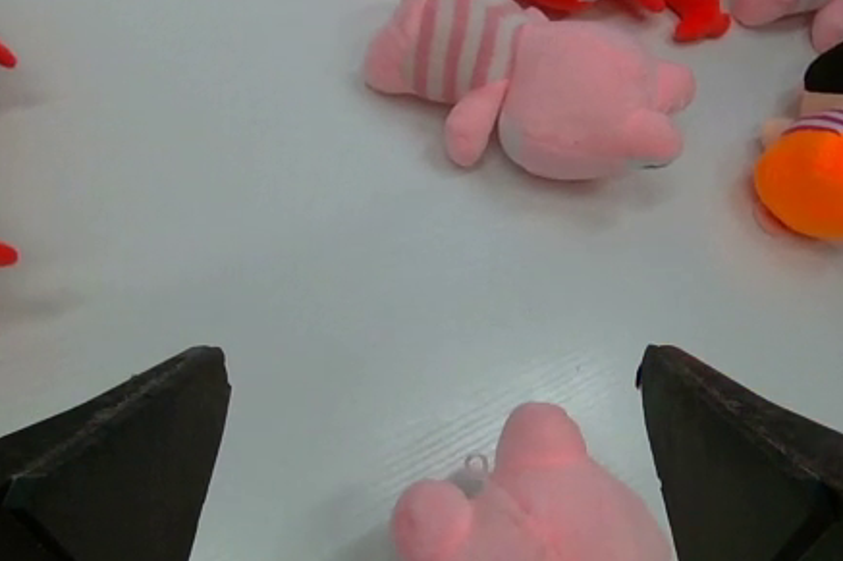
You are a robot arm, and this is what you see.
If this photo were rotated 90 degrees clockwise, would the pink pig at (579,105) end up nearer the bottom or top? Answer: bottom
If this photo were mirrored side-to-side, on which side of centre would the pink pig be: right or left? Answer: left
